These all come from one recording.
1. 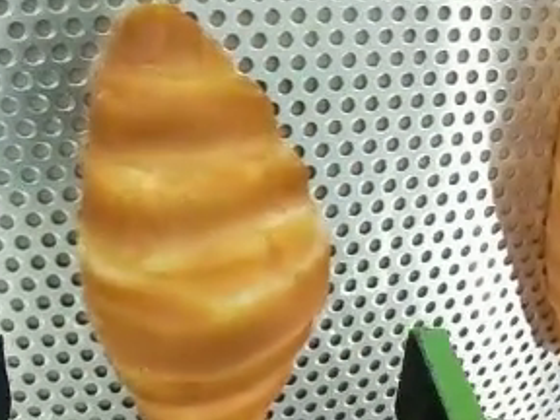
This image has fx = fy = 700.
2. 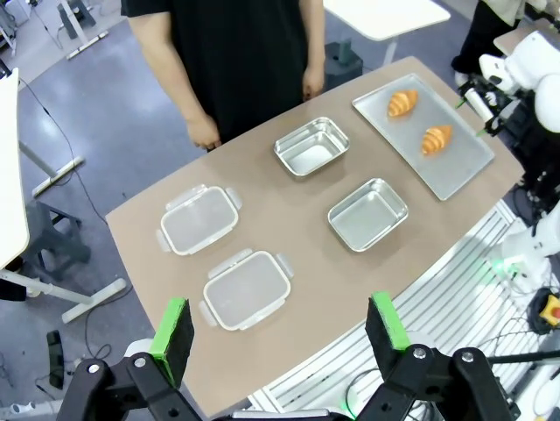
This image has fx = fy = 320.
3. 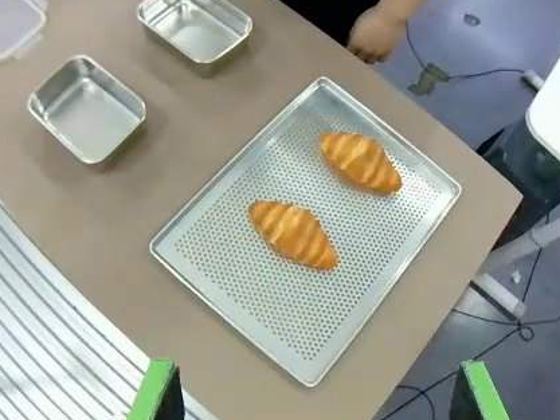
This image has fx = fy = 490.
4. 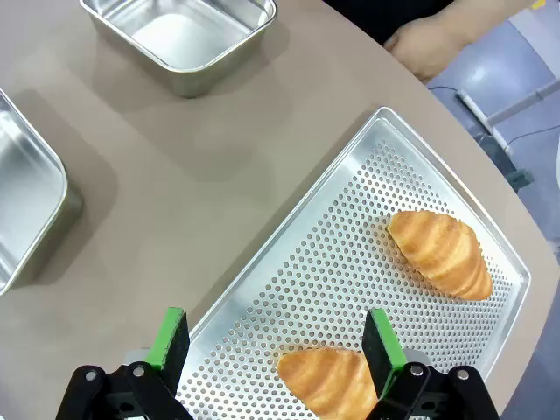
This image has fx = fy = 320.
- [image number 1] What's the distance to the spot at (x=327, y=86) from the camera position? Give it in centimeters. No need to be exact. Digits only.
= 21
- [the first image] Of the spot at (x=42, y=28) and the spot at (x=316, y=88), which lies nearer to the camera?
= spot at (x=42, y=28)
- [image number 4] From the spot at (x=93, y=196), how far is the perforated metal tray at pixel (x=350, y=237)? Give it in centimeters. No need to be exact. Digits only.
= 23
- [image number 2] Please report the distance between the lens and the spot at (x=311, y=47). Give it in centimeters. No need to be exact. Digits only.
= 90
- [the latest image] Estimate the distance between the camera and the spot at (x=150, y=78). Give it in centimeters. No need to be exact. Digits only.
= 27
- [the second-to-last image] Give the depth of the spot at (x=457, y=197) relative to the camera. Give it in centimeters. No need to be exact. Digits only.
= 75
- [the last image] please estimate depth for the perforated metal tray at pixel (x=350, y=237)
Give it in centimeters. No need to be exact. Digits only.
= 28
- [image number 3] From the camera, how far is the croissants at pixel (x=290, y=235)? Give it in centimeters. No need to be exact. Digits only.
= 67
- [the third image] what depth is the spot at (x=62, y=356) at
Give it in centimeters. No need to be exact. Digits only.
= 75
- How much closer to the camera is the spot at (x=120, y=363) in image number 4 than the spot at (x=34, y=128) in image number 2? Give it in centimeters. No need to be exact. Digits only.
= 185
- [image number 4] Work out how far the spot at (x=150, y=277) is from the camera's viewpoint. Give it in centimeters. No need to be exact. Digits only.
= 24
